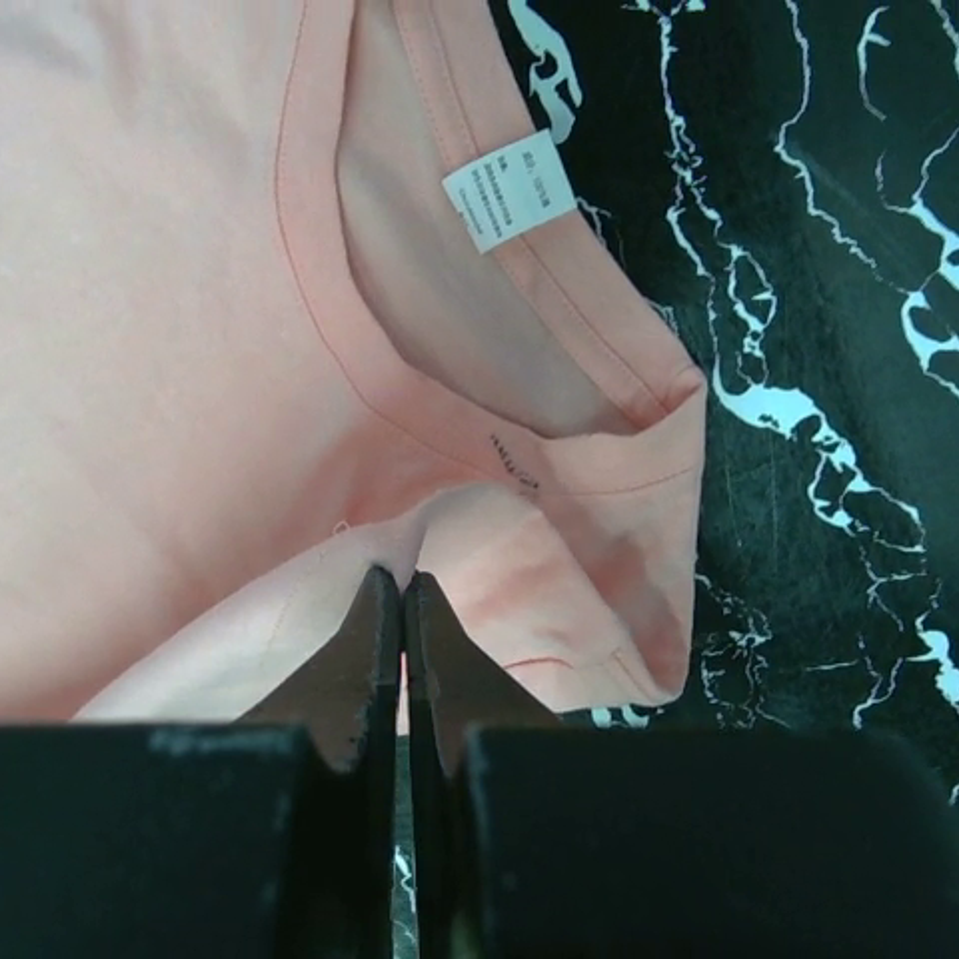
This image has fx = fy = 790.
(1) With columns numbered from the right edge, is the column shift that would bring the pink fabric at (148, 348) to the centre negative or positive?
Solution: Negative.
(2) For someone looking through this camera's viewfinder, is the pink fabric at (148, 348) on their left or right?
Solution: Left.
